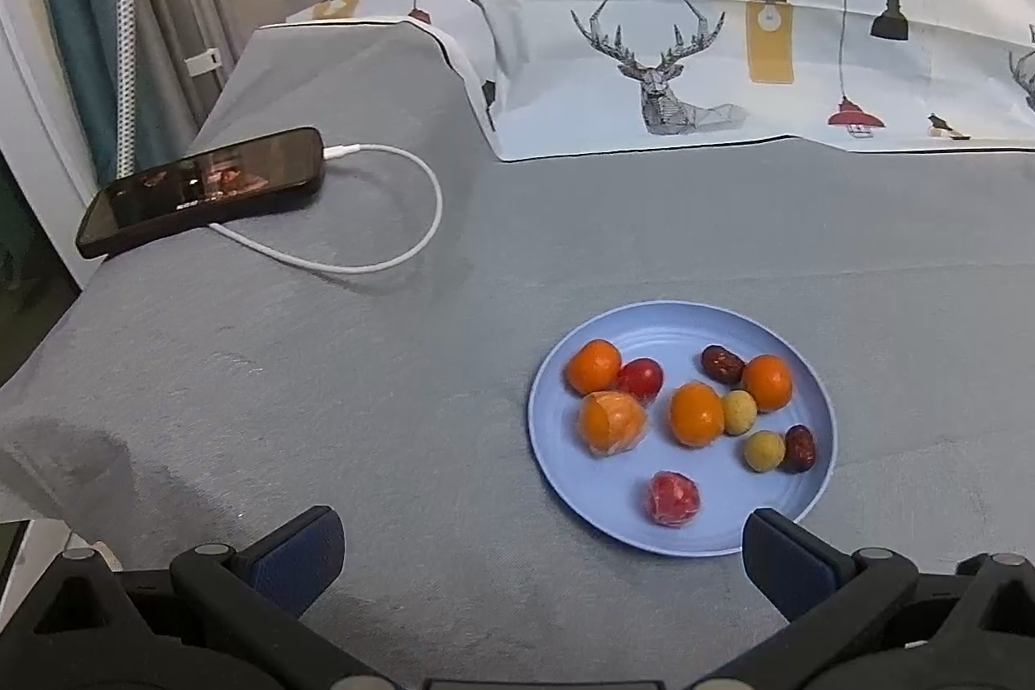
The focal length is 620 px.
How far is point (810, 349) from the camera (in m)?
0.438
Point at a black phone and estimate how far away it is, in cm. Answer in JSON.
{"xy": [274, 172], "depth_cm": 31.9}
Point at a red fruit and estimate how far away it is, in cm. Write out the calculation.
Location: (673, 500)
Endpoints: (646, 494), (700, 505)
Apparent size = sqrt((700 - 646)^2 + (505 - 494)^2) = 55 px
True size ≈ 3.1 cm
Depth = focal length * true size / apparent size = 620 * 3.1 / 55 = 34.9 cm
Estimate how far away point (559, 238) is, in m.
0.529
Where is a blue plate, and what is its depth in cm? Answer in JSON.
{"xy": [604, 490], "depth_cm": 36.4}
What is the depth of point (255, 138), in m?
0.347
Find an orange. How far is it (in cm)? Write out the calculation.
Location: (696, 414)
Endpoints: (696, 381), (696, 447)
Apparent size = 447 - 381 = 66 px
True size ≈ 4.1 cm
Depth = focal length * true size / apparent size = 620 * 4.1 / 66 = 38.5 cm
